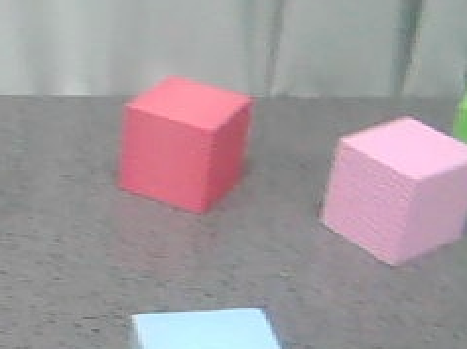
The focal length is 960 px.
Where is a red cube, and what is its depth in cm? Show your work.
Location: (182, 150)
Endpoints: (168, 201), (198, 82)
Span in the image = sqrt((198 - 168)^2 + (201 - 82)^2) = 123 px
Actual span: about 8.0 cm
Distance from the camera = focal length * actual span / span in the image = 960 * 8.0 / 123 = 62.4 cm
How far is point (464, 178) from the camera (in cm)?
56.9
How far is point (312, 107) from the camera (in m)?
0.761
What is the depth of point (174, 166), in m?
0.607
